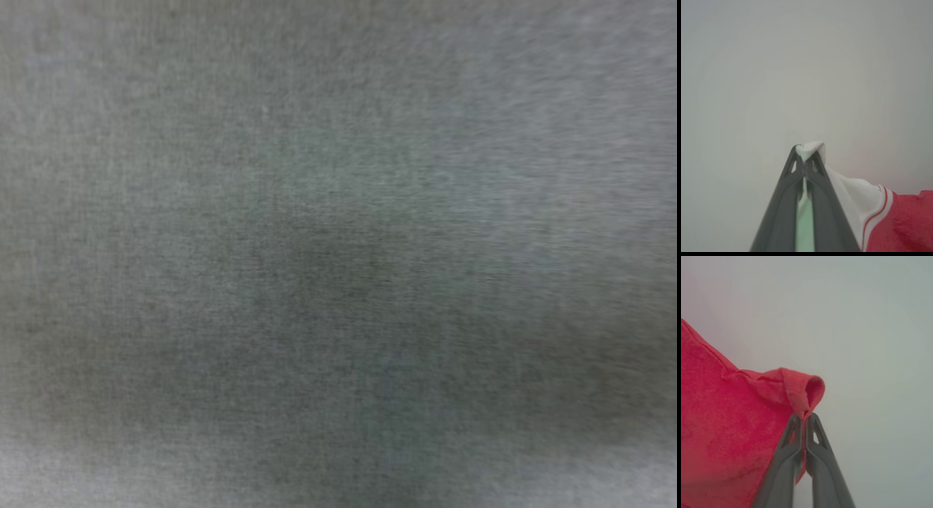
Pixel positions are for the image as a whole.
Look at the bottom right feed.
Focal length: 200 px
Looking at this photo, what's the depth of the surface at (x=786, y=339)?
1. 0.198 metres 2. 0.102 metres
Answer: 1. 0.198 metres
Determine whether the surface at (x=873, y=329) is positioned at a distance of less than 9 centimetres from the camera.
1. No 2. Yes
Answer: 1. No
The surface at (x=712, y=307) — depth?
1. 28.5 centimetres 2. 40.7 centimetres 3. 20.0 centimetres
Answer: 3. 20.0 centimetres
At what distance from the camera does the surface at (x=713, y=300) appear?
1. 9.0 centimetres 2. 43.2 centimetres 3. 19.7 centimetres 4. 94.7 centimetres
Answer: 3. 19.7 centimetres
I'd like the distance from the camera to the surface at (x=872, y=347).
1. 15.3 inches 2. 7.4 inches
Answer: 2. 7.4 inches
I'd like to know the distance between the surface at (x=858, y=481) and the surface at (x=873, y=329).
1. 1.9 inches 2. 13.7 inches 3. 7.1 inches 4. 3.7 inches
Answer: 3. 7.1 inches
